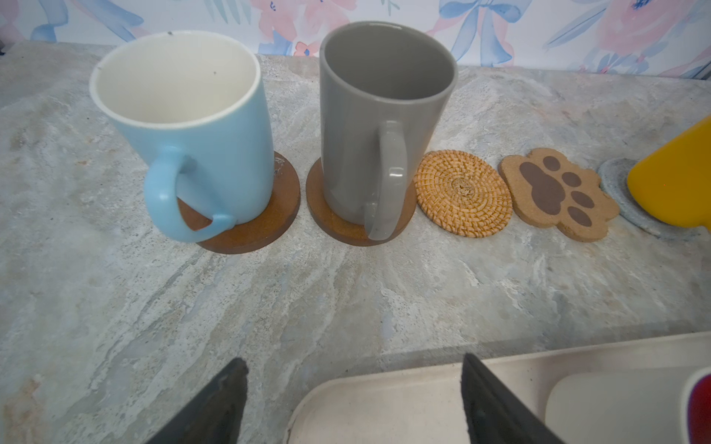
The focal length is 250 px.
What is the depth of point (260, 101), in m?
0.15
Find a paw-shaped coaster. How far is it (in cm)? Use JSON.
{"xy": [559, 196], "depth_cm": 26.9}
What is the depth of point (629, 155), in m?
0.33
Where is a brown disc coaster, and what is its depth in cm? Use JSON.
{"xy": [253, 235], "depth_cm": 20.9}
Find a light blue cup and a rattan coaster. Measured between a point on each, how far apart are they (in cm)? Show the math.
Light blue cup: at (176, 87), depth ≈ 16.6 cm
Rattan coaster: at (463, 190), depth ≈ 26.2 cm
Gap in the image plane ≈ 24.0 cm
Depth gap = 26.2 - 16.6 = 9.6 cm
Total distance = √(gap in the image plane² + depth gap²) = √(24.0² + 9.6²) = 25.8 cm
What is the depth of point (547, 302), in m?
0.22
